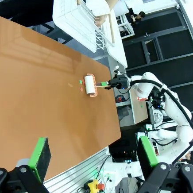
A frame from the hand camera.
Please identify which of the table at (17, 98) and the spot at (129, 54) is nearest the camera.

That would be the table at (17, 98).

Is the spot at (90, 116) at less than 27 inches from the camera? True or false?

False.

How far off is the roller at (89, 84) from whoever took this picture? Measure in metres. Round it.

About 0.88 metres from the camera.

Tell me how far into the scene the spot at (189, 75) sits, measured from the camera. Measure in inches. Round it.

138 inches or so.

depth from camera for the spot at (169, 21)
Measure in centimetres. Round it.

About 365 centimetres.

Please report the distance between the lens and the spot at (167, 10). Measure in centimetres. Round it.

Close to 364 centimetres.

